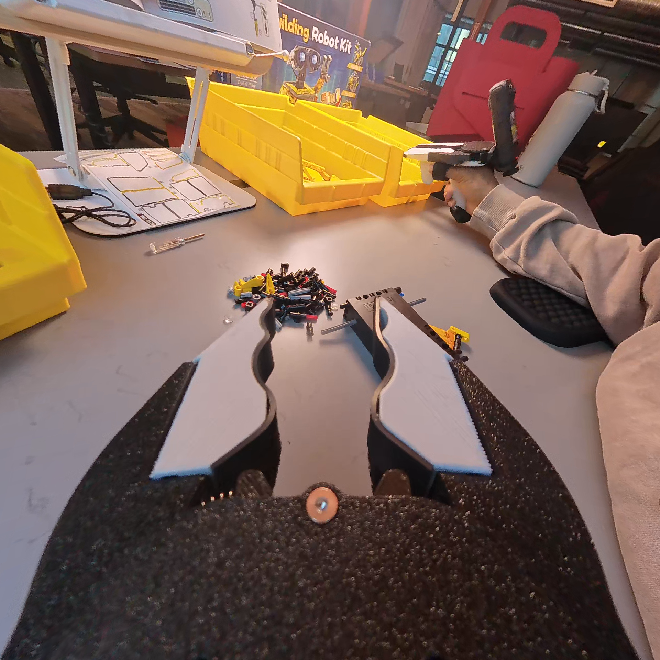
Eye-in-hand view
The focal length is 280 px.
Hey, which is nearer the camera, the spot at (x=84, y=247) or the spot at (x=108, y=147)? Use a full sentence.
Of the spot at (x=84, y=247) and the spot at (x=108, y=147), nearest the camera position is the spot at (x=84, y=247).
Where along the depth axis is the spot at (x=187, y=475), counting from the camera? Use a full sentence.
The picture puts the spot at (x=187, y=475) at a depth of 2.4 inches.
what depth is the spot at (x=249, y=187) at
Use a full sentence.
The spot at (x=249, y=187) sits 18.1 inches from the camera.
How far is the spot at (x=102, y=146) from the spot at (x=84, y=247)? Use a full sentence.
The straight-line distance between the spot at (x=102, y=146) and the spot at (x=84, y=247) is 71.7 inches.
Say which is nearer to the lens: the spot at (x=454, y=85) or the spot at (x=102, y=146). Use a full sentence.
Of the spot at (x=454, y=85) and the spot at (x=102, y=146), the one in front from the camera's view is the spot at (x=454, y=85).
